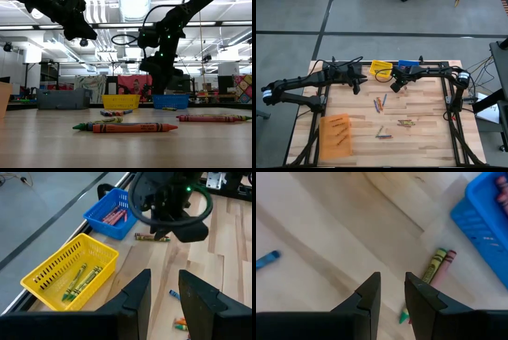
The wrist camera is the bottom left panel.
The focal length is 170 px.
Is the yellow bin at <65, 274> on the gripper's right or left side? left
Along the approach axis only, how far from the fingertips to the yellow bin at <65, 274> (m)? roughly 0.231 m
